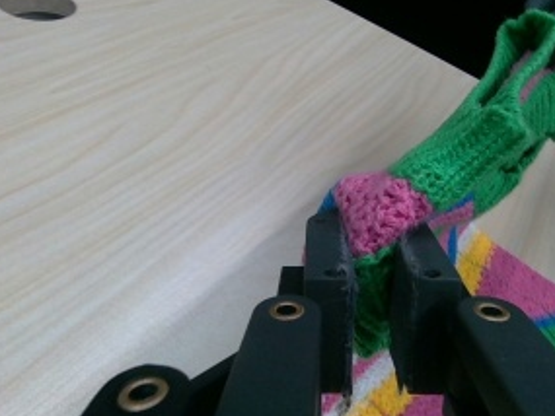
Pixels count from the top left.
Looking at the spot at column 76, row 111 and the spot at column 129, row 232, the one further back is the spot at column 76, row 111.
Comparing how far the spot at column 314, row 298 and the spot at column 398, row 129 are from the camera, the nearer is the spot at column 314, row 298.
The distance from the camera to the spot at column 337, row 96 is 332 mm.
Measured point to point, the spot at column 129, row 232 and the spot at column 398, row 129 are 207 mm apart.
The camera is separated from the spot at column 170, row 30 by 347 mm.
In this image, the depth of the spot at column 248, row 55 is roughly 346 mm.
